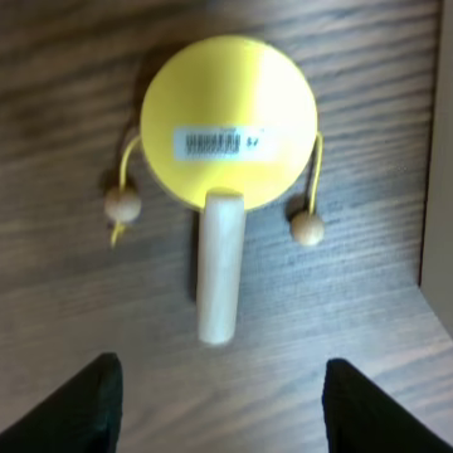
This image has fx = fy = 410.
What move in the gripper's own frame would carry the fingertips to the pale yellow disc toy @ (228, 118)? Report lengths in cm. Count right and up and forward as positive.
0.1, 4.9, 4.4
